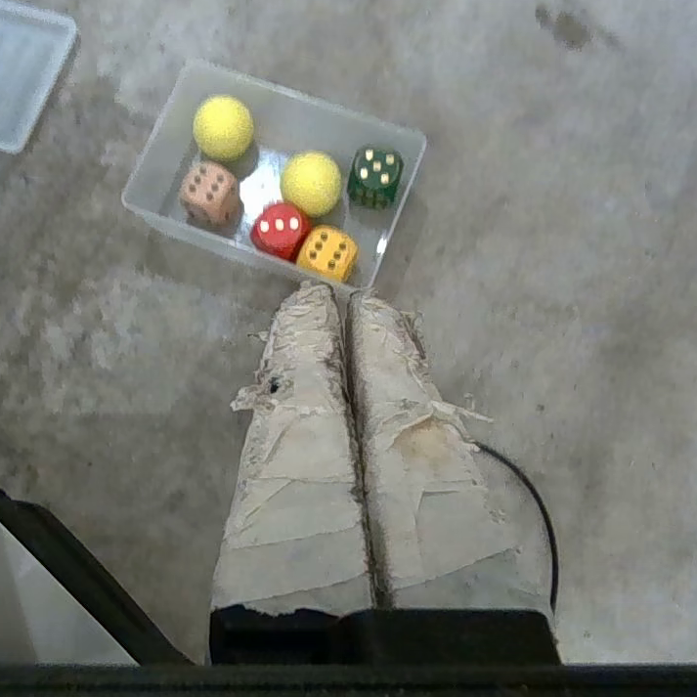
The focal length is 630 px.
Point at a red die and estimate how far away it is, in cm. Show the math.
Position in the image: (282, 226)
Edges: (268, 251), (292, 206)
Apparent size = √((292 - 268)² + (251 - 206)²) = 51 px
True size ≈ 5.2 cm
Distance from the camera = focal length × true size / apparent size = 630 × 5.2 / 51 = 64.2 cm
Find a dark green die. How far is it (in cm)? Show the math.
Position in the image: (377, 162)
Edges: (368, 207), (381, 149)
Apparent size = √((381 - 368)² + (207 - 149)²) = 59 px
True size ≈ 5.9 cm
Distance from the camera = focal length × true size / apparent size = 630 × 5.9 / 59 = 63.0 cm
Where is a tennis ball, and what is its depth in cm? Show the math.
Position in the image: (221, 121)
Edges: (223, 95), (223, 160)
Apparent size = 160 - 95 = 65 px
True size ≈ 6.6 cm
Distance from the camera = focal length × true size / apparent size = 630 × 6.6 / 65 = 64.0 cm
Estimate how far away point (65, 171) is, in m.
0.70
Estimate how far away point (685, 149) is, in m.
0.68
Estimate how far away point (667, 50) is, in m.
0.70
